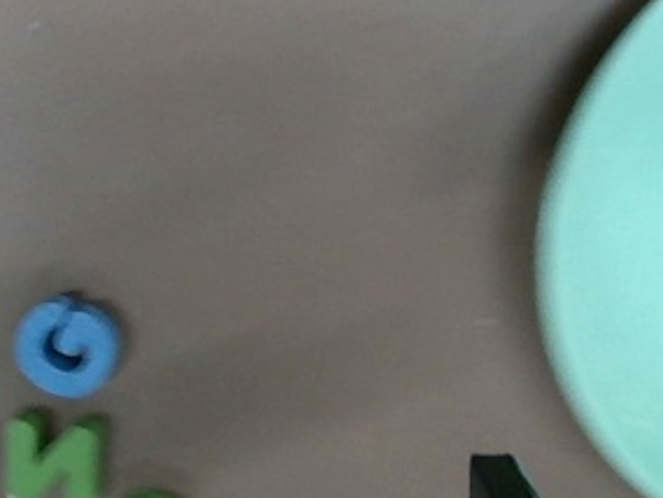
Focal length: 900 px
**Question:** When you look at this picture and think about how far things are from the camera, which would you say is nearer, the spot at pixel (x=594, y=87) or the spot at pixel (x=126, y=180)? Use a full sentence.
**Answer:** Comparing the spot at pixel (x=594, y=87) with the spot at pixel (x=126, y=180), the nearer to the camera is the spot at pixel (x=594, y=87).

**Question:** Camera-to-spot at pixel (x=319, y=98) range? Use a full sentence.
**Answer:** The estimated depth of the spot at pixel (x=319, y=98) from the camera is 26.6 centimetres.

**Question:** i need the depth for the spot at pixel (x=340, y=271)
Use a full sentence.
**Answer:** The spot at pixel (x=340, y=271) lies at roughly 28.2 centimetres from the camera.

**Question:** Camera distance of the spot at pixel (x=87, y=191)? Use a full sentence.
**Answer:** The camera is separated from the spot at pixel (x=87, y=191) by 27.6 centimetres.

